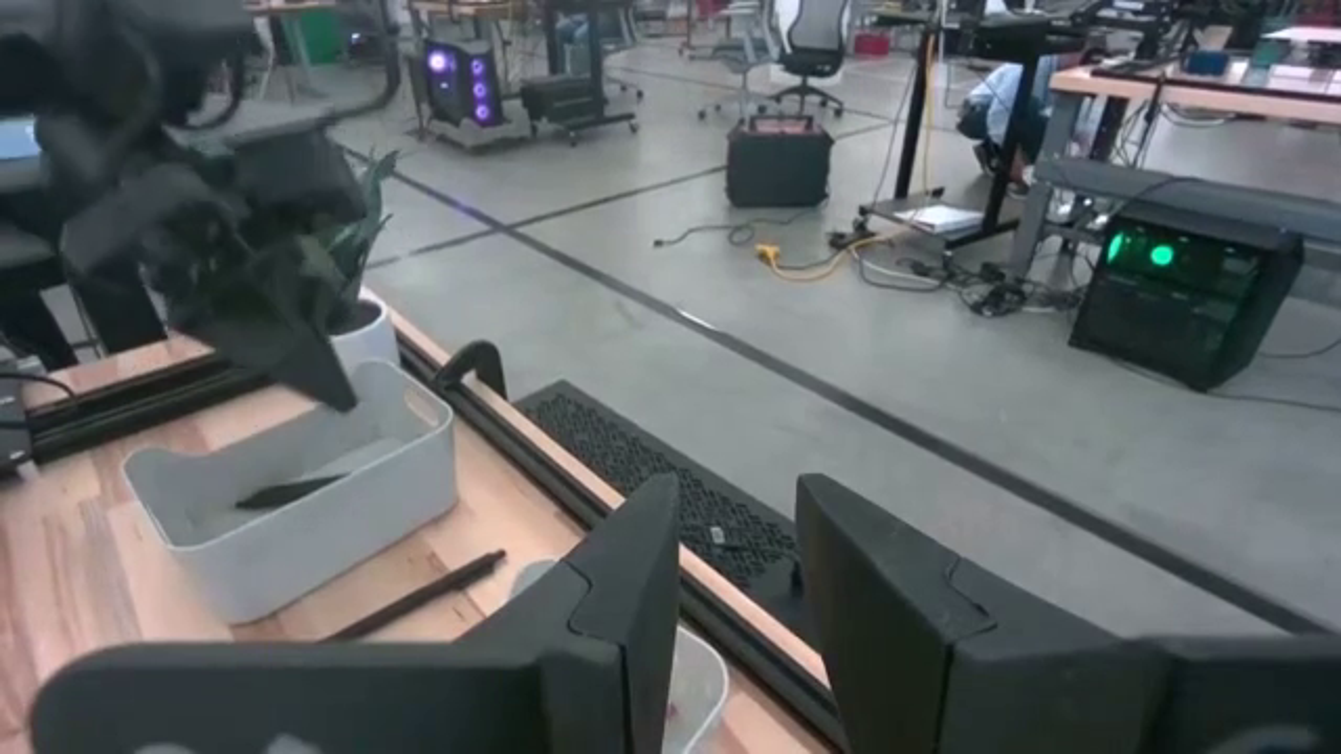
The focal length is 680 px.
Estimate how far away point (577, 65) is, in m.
5.03
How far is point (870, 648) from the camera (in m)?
0.08
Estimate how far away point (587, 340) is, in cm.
250.6
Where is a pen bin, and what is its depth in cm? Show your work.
Position in the image: (258, 556)
Opposite edges: (167, 547), (452, 434)
Size in the image = sqrt((452 - 167)^2 + (547 - 434)^2) = 307 px
True size: about 20.8 cm
Depth = focal length * true size / size in the image = 680 * 20.8 / 307 = 46.1 cm
